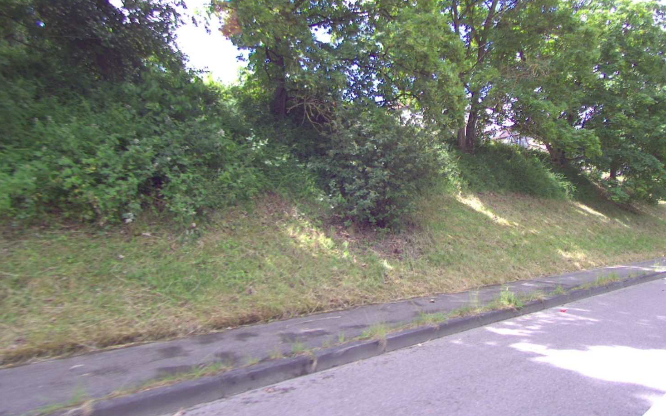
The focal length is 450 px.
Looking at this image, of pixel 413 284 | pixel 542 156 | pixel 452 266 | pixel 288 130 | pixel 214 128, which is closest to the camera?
pixel 413 284

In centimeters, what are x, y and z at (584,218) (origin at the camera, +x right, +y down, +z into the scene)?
(1068, 42, 1929)

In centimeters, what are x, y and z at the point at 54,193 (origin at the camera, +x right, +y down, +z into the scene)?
(-430, -22, 688)

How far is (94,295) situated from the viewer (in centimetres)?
547

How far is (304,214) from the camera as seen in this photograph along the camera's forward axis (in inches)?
389

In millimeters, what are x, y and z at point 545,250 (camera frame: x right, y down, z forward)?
(5995, 1155, 12812)

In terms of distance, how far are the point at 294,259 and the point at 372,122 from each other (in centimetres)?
411

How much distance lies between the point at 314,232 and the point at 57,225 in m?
4.59

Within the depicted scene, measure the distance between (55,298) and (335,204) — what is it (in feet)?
22.6

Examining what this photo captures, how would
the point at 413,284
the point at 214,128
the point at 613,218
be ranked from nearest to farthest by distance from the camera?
the point at 413,284 < the point at 214,128 < the point at 613,218

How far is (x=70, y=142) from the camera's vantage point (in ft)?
22.6

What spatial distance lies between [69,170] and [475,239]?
31.6ft

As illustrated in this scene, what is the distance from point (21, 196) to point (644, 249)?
1910 cm

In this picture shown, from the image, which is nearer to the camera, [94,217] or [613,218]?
[94,217]

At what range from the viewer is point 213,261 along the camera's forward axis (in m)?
7.11

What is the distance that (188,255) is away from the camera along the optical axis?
278 inches

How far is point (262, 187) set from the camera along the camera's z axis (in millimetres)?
10232

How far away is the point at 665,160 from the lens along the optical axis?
26.8 metres

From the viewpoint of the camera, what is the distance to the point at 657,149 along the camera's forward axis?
26.2 m

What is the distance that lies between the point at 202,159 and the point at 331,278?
361 centimetres

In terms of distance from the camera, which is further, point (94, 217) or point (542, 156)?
point (542, 156)

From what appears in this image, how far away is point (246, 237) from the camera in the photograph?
822 cm

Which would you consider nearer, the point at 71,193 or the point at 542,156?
the point at 71,193
